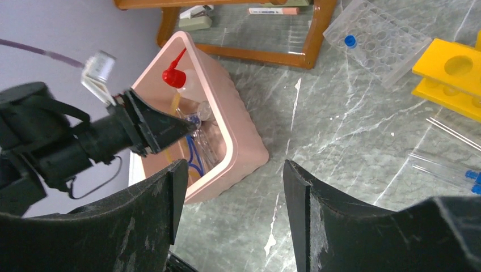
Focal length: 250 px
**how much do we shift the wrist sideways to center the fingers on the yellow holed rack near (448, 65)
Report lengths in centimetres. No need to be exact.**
22 centimetres to the right

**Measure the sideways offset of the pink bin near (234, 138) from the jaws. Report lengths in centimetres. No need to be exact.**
1 centimetre to the left

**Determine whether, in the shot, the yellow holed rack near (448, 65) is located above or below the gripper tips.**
above

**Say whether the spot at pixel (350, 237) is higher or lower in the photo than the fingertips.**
lower

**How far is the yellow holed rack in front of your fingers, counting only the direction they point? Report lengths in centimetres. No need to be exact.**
about 14 centimetres

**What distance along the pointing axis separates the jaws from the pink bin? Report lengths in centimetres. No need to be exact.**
about 14 centimetres

